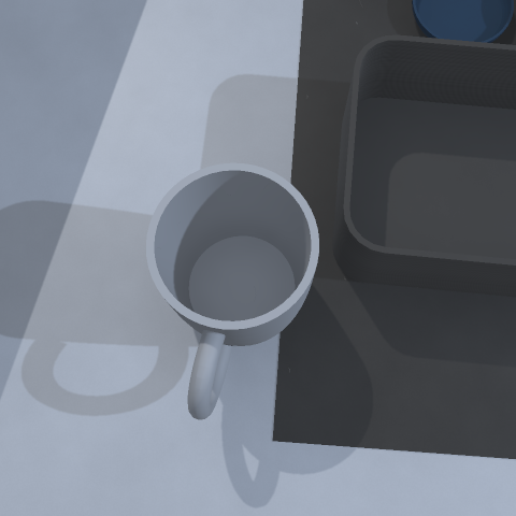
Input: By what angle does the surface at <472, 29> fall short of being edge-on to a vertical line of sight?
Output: 90 deg
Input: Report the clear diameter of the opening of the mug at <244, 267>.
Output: 0.067 m
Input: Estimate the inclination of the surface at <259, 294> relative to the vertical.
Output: 90 deg
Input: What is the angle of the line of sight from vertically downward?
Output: 15 deg
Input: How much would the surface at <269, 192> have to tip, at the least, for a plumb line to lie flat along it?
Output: 1 deg
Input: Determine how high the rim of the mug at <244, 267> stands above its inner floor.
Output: 0.085 m
